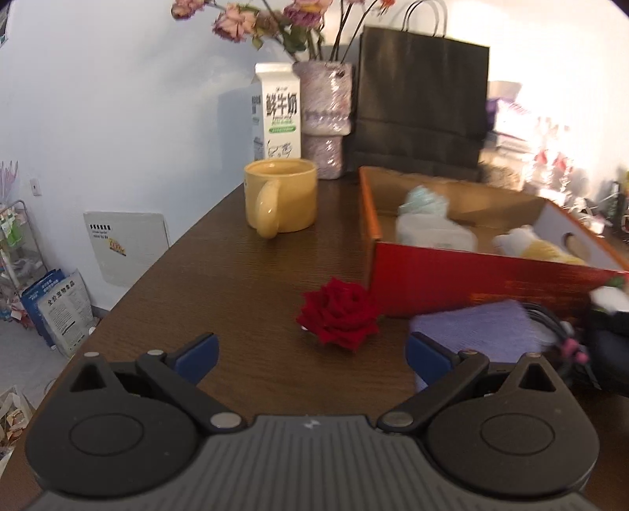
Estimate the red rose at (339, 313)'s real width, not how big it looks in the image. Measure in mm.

55 millimetres

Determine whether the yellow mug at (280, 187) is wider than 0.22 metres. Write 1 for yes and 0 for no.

0

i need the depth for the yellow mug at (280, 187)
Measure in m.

0.333 metres

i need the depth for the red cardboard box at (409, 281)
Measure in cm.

21.7 centimetres

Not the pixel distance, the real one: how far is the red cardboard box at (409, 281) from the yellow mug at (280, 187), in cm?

19.0 centimetres

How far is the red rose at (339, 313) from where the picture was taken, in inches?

8.0 inches

